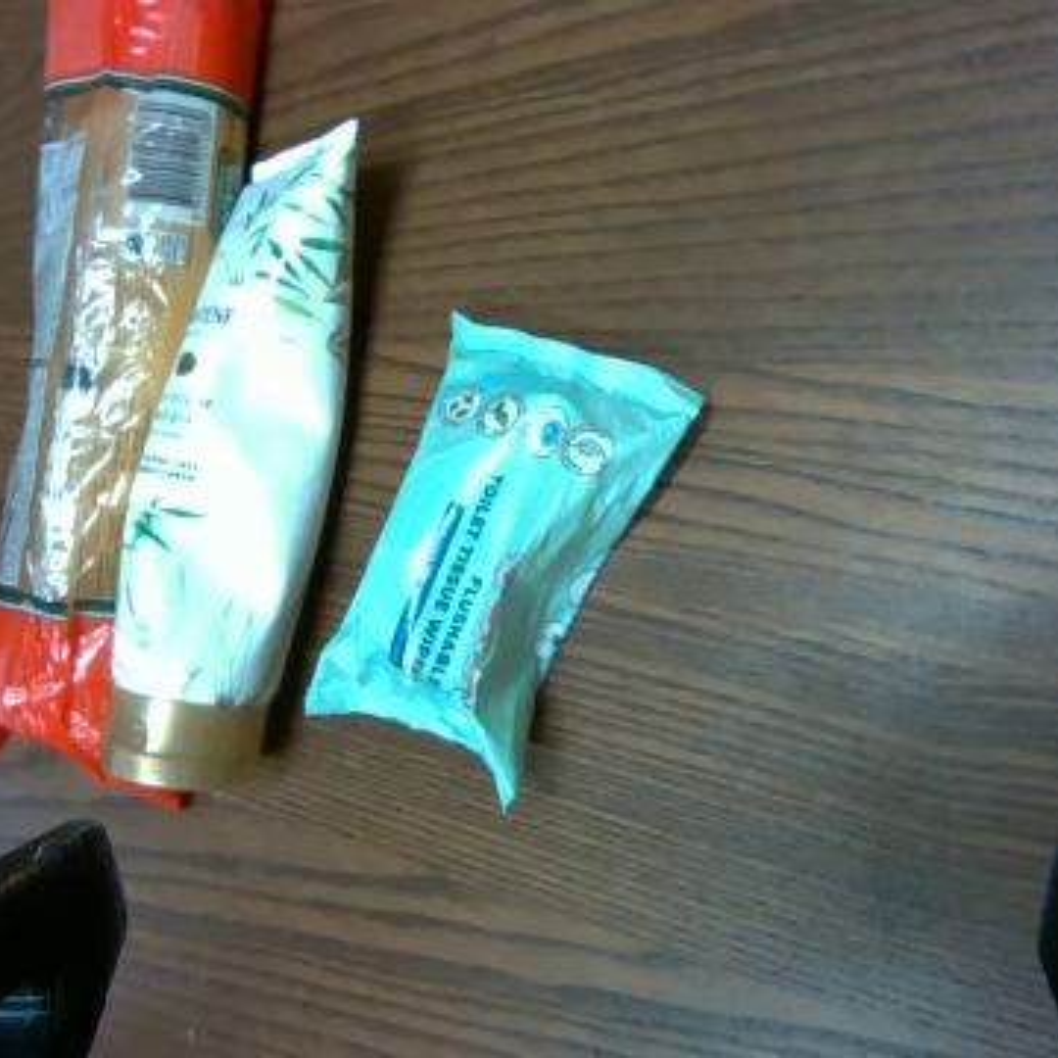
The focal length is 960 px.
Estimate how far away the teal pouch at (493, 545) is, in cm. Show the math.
Physical span ≈ 12.0 cm
Opposite edges: (412, 726), (582, 351)
Apparent span = sqrt((582 - 412)^2 + (726 - 351)^2) = 412 px
Depth = focal length * physical span / apparent span = 960 * 12.0 / 412 = 28.0 cm
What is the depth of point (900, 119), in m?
0.254
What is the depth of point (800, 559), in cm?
25.5
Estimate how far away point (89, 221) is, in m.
0.321
